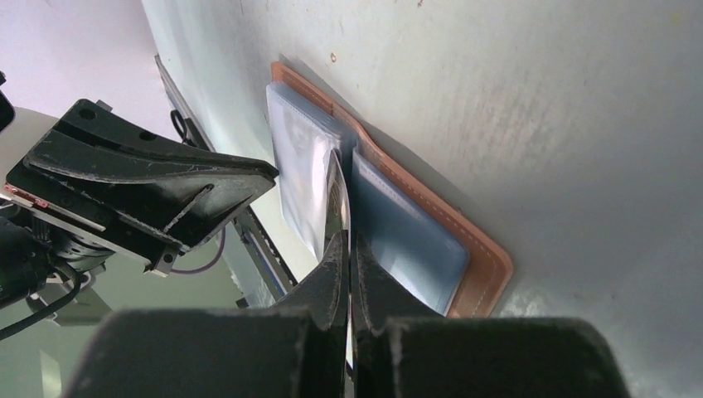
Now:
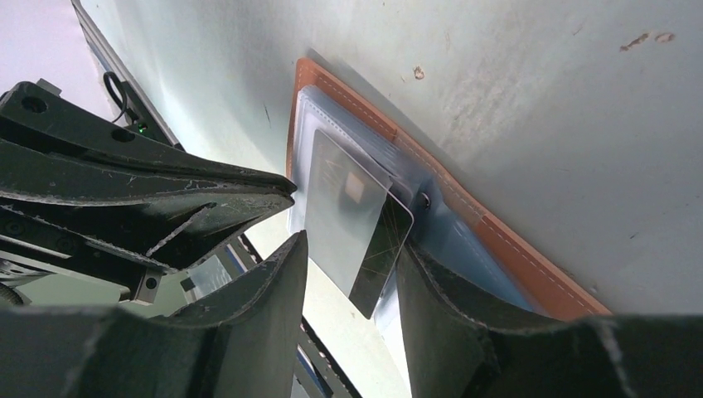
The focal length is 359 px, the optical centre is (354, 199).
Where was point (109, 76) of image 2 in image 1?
[174, 113]
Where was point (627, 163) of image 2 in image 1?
[444, 92]
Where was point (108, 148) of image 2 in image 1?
[136, 142]
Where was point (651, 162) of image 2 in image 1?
[454, 86]
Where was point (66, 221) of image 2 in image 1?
[106, 197]
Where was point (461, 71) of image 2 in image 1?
[352, 48]
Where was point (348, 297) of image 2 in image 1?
hidden
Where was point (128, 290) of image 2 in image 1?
[149, 262]
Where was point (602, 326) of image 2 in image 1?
on the gripper
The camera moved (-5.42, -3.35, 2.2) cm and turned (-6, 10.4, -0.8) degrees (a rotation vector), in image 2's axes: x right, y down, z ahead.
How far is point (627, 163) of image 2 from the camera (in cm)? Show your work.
Match in image 1: (444, 92)
Lens distortion: small
Corrected for the turn = (444, 92) rotated by (6, -10.4, 0.8) degrees = (381, 54)
Disparity in x = 381 − 627 = -246 px
Pixels from centre = 381 − 354 = 27 px
Depth = (focal length × move right − pixels from centre × move ahead) ÷ disparity = (359 × (-5.42) − 27 × 2.2) ÷ (-246) = (-1945.78 − 59.4) ÷ (-246) = -2005.18 ÷ (-246) = 8.2 cm
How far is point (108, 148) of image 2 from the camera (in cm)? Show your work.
Match in image 1: (136, 142)
Lens distortion: small
Corrected for the turn = (136, 142) rotated by (6, -10.4, 0.8) degrees = (28, 87)
Disparity in x = 28 − 108 = -80 px
Pixels from centre = 28 − 354 = -326 px
Depth = (focal length × move right − pixels from centre × move ahead) ÷ disparity = (359 × (-5.42) − (-326) × 2.2) ÷ (-80) = (-1945.78 − (-717.2)) ÷ (-80) = -1228.58 ÷ (-80) = 15.4 cm
